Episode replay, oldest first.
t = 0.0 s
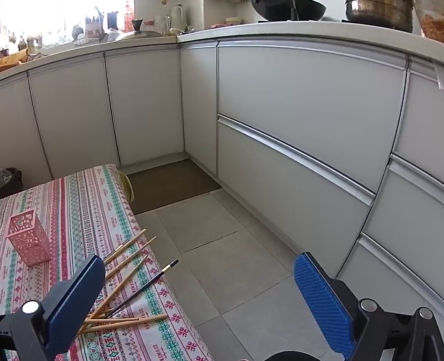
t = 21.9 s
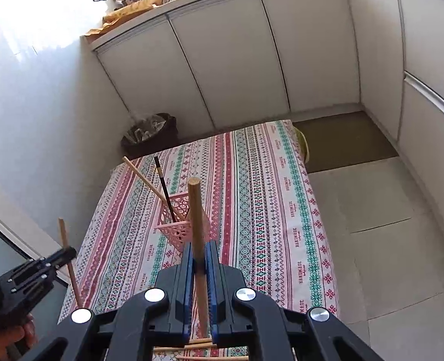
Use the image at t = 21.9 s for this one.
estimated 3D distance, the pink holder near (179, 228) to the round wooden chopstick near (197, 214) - 32.3 cm
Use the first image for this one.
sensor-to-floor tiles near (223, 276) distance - 76.5 cm
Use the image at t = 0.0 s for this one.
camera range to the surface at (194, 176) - 134.1 cm
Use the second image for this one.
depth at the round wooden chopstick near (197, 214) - 9.7 cm
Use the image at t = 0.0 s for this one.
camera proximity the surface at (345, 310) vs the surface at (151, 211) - The surface at (345, 310)
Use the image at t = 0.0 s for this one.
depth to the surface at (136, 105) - 114.2 cm
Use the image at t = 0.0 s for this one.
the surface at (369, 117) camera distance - 43.8 cm
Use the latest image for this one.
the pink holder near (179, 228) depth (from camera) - 40.6 cm
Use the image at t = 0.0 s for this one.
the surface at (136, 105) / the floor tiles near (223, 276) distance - 93.7 cm
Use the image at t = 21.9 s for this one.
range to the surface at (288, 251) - 39.7 cm
